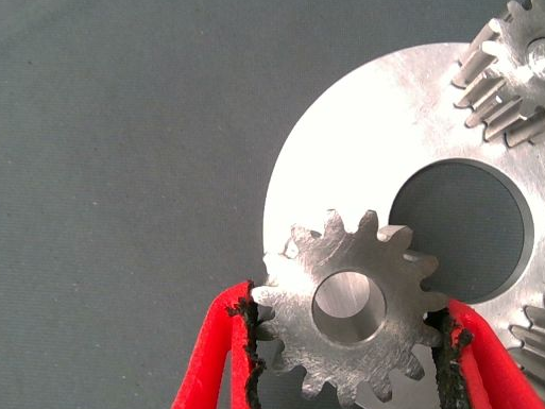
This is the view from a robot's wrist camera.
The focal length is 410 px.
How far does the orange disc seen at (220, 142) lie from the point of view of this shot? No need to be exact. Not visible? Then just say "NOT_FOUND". NOT_FOUND
